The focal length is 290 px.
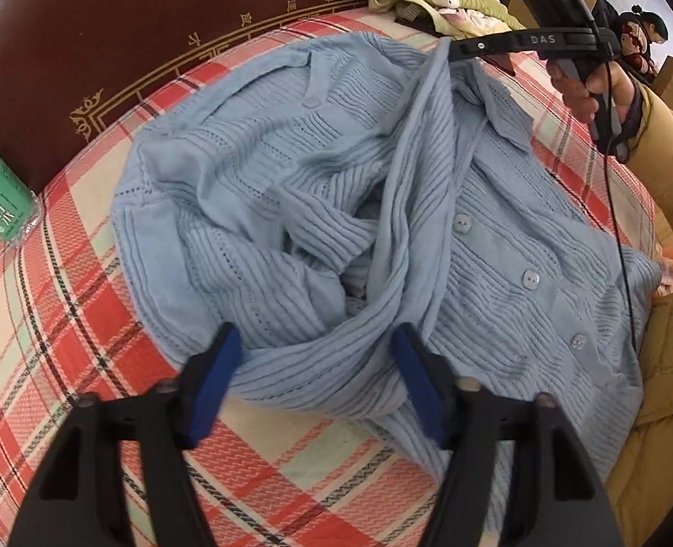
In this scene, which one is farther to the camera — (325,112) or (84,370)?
(325,112)

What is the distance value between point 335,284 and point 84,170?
0.261 metres

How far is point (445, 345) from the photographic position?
0.157 metres

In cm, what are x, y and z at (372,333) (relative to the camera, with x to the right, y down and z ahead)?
(1.6, 2.6, 12.4)

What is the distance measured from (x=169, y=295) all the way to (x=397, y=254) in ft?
0.398

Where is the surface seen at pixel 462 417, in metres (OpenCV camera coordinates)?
(0.036, 0.041, 0.069)

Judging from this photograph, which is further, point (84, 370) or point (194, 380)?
point (84, 370)

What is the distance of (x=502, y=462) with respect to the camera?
0.124 meters

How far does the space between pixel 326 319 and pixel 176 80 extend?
0.300 meters

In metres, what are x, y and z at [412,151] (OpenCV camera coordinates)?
(0.043, -0.068, 0.149)

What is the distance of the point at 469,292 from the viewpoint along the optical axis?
6.59 inches

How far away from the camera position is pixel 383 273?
138 millimetres

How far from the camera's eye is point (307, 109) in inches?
8.02

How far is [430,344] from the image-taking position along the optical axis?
0.156 metres

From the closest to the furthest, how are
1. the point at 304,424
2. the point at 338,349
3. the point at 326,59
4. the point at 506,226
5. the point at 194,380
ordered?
the point at 194,380 < the point at 338,349 < the point at 304,424 < the point at 506,226 < the point at 326,59

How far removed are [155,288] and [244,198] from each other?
79mm

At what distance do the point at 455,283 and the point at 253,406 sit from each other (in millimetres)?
139

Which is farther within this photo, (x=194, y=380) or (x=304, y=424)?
(x=304, y=424)

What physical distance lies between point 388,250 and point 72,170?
0.995ft

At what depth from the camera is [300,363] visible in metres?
0.121

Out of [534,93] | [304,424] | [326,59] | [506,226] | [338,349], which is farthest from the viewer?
[534,93]

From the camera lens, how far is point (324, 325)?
14.0 cm

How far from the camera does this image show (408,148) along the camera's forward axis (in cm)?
14.8
